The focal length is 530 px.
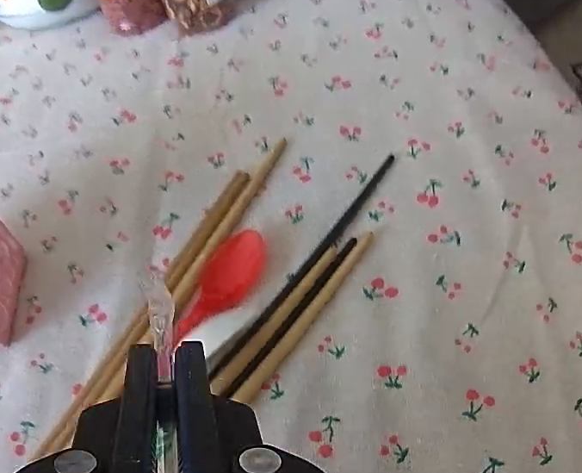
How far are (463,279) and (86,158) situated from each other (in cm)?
24.9

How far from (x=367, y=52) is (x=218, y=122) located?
121 millimetres

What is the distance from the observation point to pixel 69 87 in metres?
0.383

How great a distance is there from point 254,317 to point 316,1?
276 millimetres

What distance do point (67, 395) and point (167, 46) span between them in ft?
0.916

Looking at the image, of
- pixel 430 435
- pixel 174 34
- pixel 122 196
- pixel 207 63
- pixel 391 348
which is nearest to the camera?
pixel 430 435

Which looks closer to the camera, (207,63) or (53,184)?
(53,184)

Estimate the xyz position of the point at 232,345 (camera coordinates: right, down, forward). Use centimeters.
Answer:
(-2.7, 5.2, 24.9)

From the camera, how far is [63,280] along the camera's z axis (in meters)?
0.284

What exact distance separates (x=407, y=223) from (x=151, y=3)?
0.915 ft

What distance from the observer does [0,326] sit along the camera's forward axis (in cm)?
25.6

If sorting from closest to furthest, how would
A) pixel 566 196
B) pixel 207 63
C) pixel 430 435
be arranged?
pixel 430 435 → pixel 566 196 → pixel 207 63

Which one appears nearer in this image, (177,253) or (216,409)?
(216,409)

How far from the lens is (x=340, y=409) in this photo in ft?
0.751

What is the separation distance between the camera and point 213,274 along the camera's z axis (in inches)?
10.61

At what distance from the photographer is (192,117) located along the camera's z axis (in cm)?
34.6

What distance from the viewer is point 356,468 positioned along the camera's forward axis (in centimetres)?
21.2

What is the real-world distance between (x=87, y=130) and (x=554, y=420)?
0.340m

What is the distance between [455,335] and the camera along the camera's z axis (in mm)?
242

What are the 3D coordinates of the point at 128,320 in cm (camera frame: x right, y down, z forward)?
(-8.3, 4.5, 26.5)

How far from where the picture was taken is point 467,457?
20.7 centimetres

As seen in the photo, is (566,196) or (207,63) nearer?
(566,196)

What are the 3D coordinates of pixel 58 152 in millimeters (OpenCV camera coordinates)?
(-162, -59, 344)
